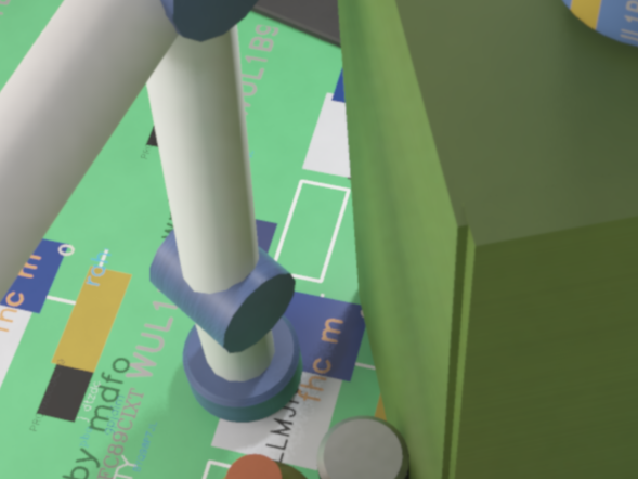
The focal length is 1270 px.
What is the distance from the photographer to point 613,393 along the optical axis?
1.653 feet

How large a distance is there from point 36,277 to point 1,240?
1.489 feet

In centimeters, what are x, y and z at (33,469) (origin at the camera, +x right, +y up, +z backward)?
(-19.6, -15.8, -87.5)

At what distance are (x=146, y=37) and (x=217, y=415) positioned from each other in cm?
40.5

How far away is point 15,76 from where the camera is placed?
1.721ft

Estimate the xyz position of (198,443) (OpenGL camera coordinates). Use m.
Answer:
(-0.083, -0.141, -0.877)

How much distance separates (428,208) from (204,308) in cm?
33.5

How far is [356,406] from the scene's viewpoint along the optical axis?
0.88m

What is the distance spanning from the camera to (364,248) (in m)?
0.79

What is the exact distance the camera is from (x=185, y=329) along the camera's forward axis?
923 millimetres

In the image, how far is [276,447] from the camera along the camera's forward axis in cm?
87.3

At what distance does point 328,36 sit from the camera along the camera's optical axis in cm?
104.4

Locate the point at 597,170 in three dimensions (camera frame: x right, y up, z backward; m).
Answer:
(0.087, 0.021, -0.395)

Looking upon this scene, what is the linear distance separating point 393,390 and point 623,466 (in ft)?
0.67

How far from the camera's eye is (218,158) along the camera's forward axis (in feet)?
2.14

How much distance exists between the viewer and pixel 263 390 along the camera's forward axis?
0.86 metres
